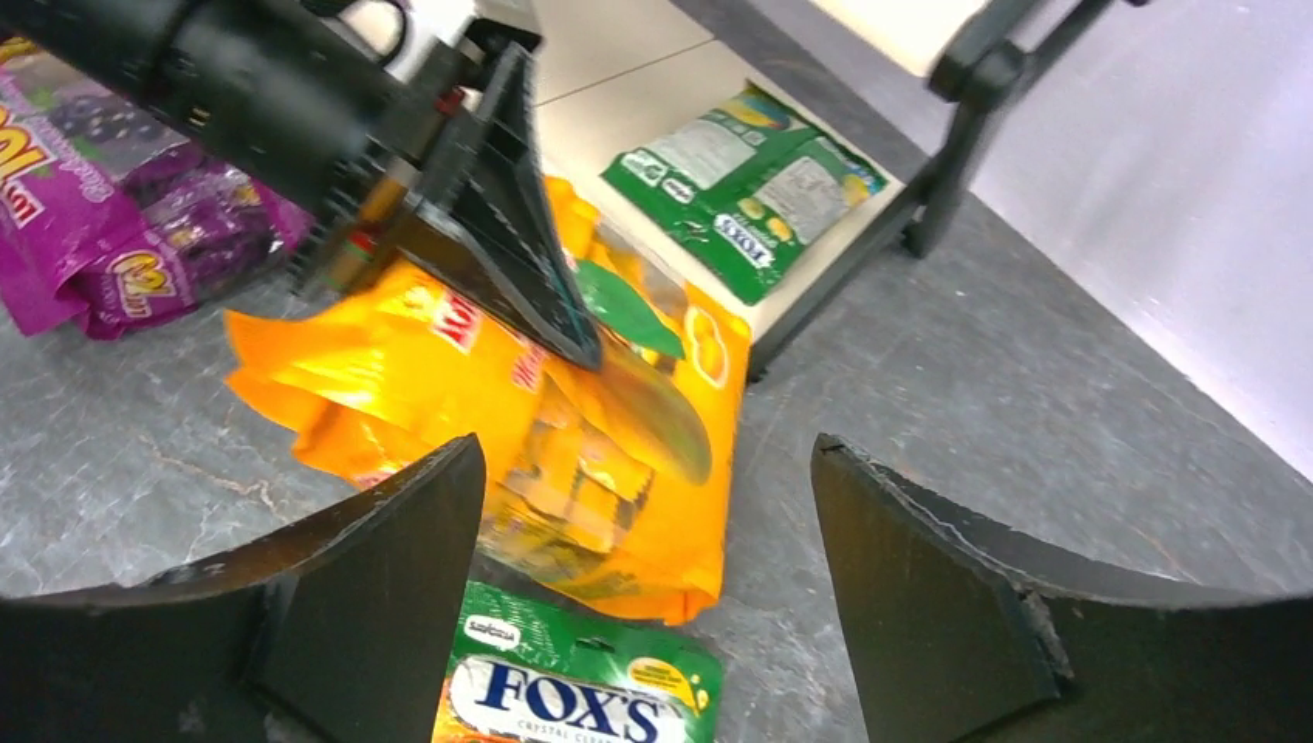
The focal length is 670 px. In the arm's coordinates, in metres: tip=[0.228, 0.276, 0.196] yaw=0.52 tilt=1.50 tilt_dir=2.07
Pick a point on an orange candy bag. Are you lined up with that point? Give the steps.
Orange candy bag: pixel (389, 375)
Going straight down, the gripper lands at: (542, 636)
Gap right in the picture ~ -0.065 m
Gap up in the picture ~ 0.036 m
Picture right, in the arm's axes = (cos(yaw), sin(yaw)) = (cos(0.52), sin(0.52)) = (0.868, 0.497)
Picture up, in the arm's axes = (-sin(yaw), cos(yaw)) = (-0.497, 0.868)
Move = gap right * picture right + gap up * picture up = -0.065 * (0.868, 0.497) + 0.036 * (-0.497, 0.868) = (-0.074, -0.001) m
Goal = tip + move = (0.228, 0.276) + (-0.074, -0.001) = (0.154, 0.275) m
Length of the move = sqrt((-0.074)**2 + (-0.001)**2) = 0.074 m
Lined up (within 0.02 m)? 0.074 >= 0.02, so no
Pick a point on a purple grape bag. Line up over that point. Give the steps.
Purple grape bag: pixel (143, 225)
Going straight down, the gripper lands at: (542, 636)
Gap right in the picture ~ -0.200 m
Gap up in the picture ~ 0.155 m
Picture right, in the arm's axes = (cos(yaw), sin(yaw)) = (cos(0.52), sin(0.52)) = (0.868, 0.497)
Picture up, in the arm's axes = (-sin(yaw), cos(yaw)) = (-0.497, 0.868)
Move = gap right * picture right + gap up * picture up = -0.200 * (0.868, 0.497) + 0.155 * (-0.497, 0.868) = (-0.251, 0.035) m
Goal = tip + move = (0.228, 0.276) + (-0.251, 0.035) = (-0.023, 0.311) m
Length of the move = sqrt((-0.251)**2 + 0.035**2) = 0.253 m
Lined up to begin with (within 0.02 m)? 0.253 >= 0.02, so no
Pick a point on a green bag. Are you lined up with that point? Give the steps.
Green bag: pixel (745, 181)
Going straight down, the gripper lands at: (542, 636)
Gap right in the picture ~ 0.102 m
Gap up in the picture ~ 0.284 m
Picture right, in the arm's axes = (cos(yaw), sin(yaw)) = (cos(0.52), sin(0.52)) = (0.868, 0.497)
Picture up, in the arm's axes = (-sin(yaw), cos(yaw)) = (-0.497, 0.868)
Move = gap right * picture right + gap up * picture up = 0.102 * (0.868, 0.497) + 0.284 * (-0.497, 0.868) = (-0.053, 0.297) m
Goal = tip + move = (0.228, 0.276) + (-0.053, 0.297) = (0.175, 0.573) m
Length of the move = sqrt((-0.053)**2 + 0.297**2) = 0.302 m
Lined up (within 0.02 m)? 0.302 >= 0.02, so no
